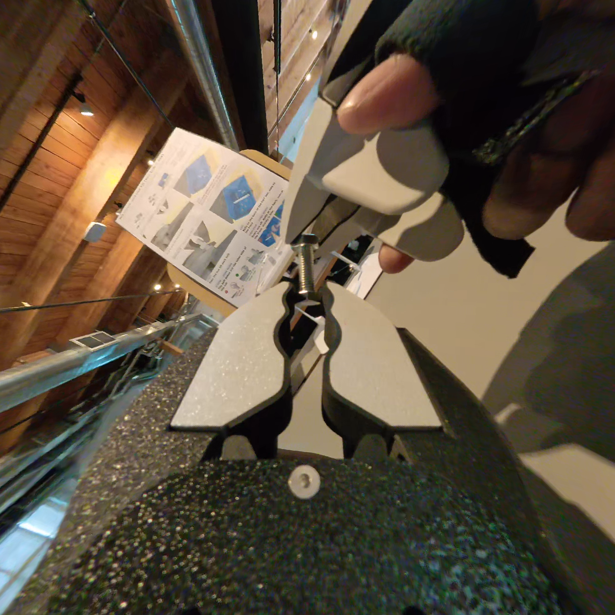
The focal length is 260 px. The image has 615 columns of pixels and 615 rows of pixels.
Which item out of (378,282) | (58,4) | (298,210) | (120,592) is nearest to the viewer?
(120,592)

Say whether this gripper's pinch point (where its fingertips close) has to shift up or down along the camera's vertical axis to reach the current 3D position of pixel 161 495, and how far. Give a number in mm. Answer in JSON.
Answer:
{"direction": "down", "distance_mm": 44}

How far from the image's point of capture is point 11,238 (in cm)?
265.5

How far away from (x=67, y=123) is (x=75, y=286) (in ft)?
7.733

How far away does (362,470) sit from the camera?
0.052 metres

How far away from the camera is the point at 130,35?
2534 millimetres

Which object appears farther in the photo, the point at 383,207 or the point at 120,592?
the point at 383,207

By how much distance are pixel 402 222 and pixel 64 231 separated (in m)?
4.111

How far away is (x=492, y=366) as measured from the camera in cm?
16.4

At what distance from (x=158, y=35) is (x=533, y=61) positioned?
4289 millimetres

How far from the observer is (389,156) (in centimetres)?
8.4

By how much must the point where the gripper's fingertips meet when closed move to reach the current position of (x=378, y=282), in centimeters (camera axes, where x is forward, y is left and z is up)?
(29.1, -11.9, 3.2)

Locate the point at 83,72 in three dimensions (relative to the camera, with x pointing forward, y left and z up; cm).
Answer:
(239.1, 207.9, 217.7)

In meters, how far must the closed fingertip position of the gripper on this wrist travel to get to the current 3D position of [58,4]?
3.061

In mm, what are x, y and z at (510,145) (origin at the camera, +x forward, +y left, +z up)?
(64, -51, 40)

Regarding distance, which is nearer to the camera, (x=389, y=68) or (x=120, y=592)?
(x=120, y=592)

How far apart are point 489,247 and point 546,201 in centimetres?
4.0

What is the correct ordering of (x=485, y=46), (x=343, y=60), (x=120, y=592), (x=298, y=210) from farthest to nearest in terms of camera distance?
(x=298, y=210) > (x=343, y=60) > (x=485, y=46) > (x=120, y=592)

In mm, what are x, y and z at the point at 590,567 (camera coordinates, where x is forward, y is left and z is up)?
(89, -98, -90)

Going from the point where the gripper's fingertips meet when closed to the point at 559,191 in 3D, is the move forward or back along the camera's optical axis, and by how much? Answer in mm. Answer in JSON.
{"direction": "back", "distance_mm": 65}

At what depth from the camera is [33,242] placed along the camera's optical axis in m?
2.908

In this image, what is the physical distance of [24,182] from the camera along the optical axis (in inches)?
97.20

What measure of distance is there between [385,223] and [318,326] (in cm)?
48.6

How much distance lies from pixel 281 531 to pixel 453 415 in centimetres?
4.9

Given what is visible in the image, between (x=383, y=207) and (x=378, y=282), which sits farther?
(x=378, y=282)

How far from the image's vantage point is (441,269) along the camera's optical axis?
0.282m

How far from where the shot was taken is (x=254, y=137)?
14.820ft
